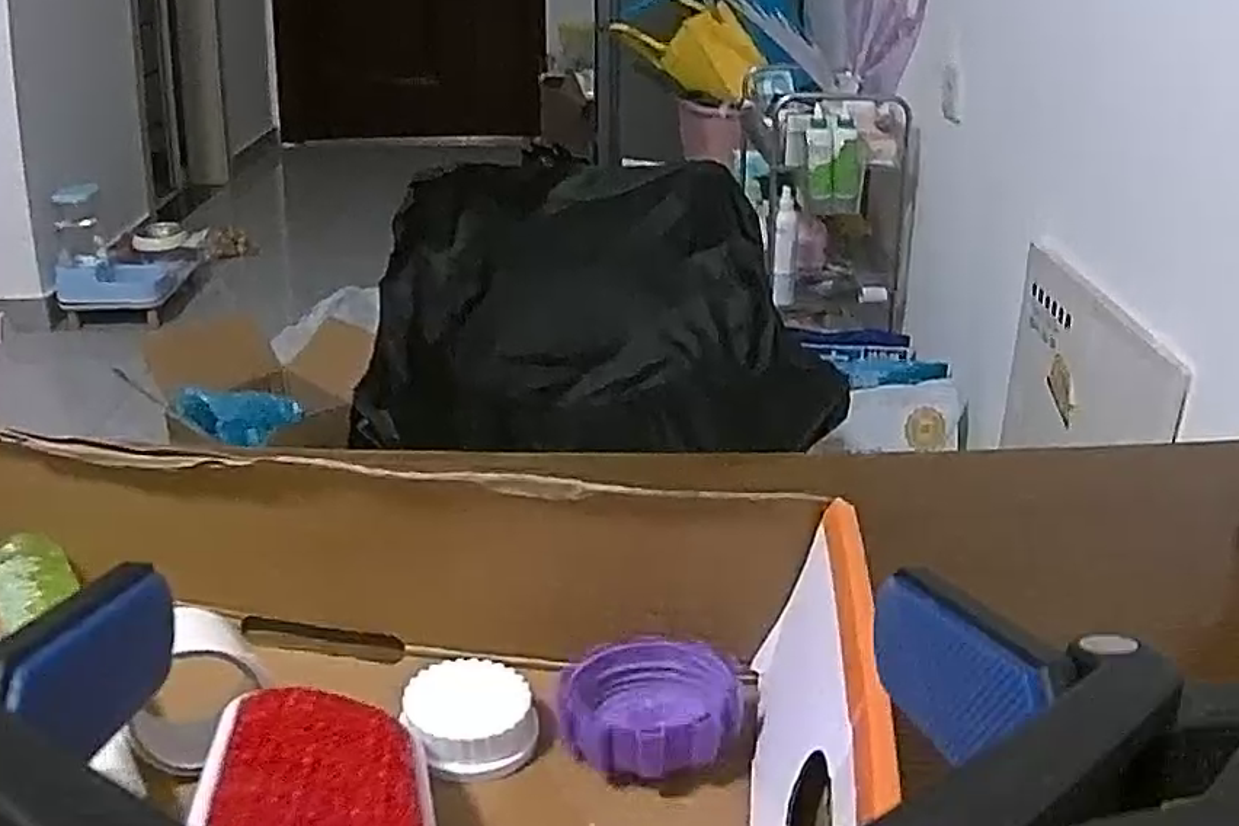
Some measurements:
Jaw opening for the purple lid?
53 mm
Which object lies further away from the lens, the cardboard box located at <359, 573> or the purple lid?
the cardboard box
